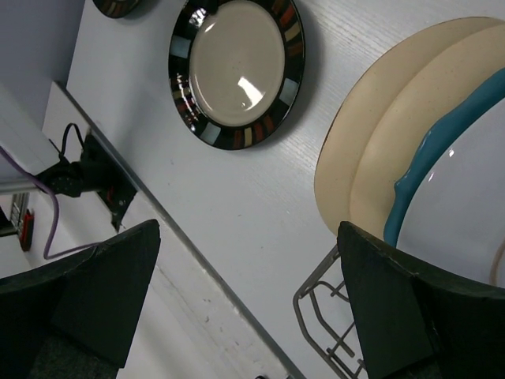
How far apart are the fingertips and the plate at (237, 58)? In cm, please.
33.6 centimeters.
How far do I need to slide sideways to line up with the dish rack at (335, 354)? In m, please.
Right by 0.082 meters.
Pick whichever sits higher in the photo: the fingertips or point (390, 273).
The fingertips.
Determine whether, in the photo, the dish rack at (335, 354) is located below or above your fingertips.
Below.
